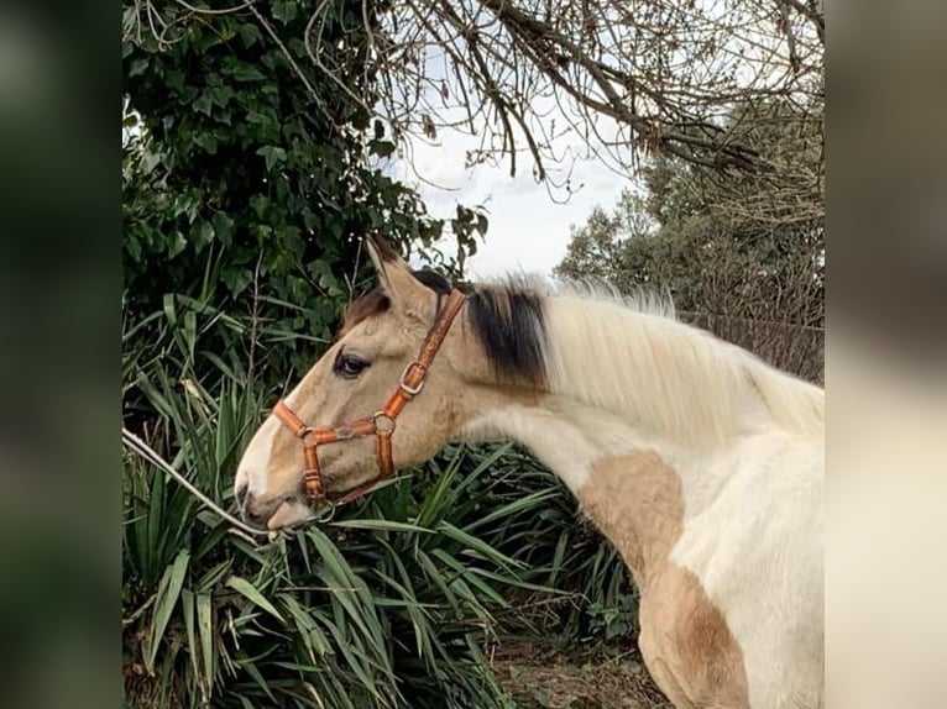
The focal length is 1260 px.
Work out how far the leather halter is from the camera's viewpoint. (in cm) Answer in a sentence.
It's 267 cm away.
Please report the distance between the lens and the spot at 705,169. (in cm) Tell me briefly.
Somewhere near 286 cm.
From the camera, how far is the spot at 503,429 (cm)? Tell me briefly.
265 cm from the camera.
Please report the distance between the lens and the spot at 713,98. (in cm) Answer in a sentence.
It's about 293 cm away.
What's the depth to the spot at 710,489 (cm)? Answer in a sentence.
I'd say 257 cm.
